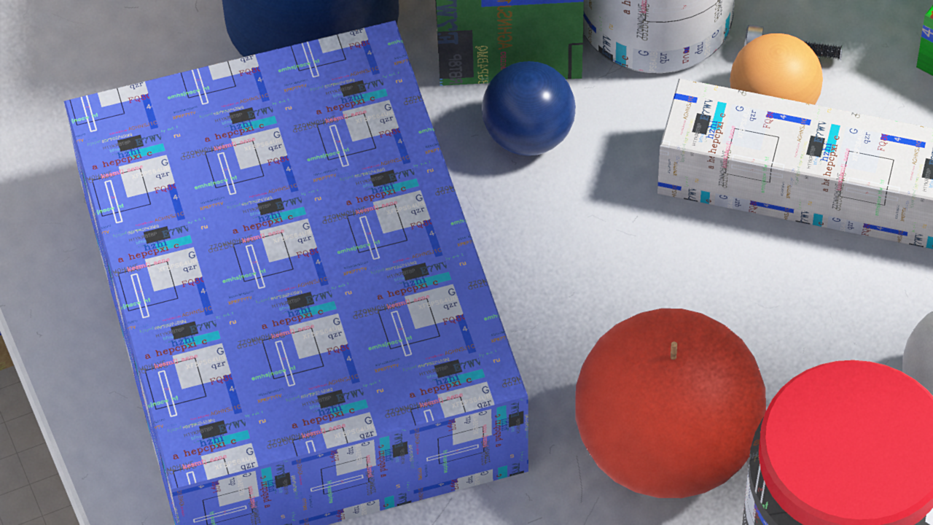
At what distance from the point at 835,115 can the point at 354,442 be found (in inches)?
11.09

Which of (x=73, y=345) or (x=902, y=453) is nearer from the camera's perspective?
(x=902, y=453)

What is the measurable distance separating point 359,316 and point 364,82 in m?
0.12

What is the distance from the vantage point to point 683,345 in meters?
1.35

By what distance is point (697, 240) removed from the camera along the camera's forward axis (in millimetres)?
1466

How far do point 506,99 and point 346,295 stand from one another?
0.14m

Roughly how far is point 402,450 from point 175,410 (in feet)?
0.32

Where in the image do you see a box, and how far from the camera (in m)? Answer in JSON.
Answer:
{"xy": [298, 286], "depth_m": 1.378}

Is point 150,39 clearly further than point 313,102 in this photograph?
Yes

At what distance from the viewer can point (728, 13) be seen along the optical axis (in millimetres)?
1508

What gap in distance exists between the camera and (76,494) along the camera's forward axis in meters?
1.40

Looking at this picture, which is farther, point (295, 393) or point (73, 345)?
point (73, 345)

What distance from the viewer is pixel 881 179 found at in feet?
4.71

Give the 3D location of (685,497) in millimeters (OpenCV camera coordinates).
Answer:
(95, 102, 1393)

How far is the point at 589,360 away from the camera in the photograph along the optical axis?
53.82 inches

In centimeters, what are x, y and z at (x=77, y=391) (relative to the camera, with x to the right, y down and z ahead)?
(-17.3, 5.8, 142.8)

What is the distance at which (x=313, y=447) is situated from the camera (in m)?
1.33

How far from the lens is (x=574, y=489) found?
4.581 feet
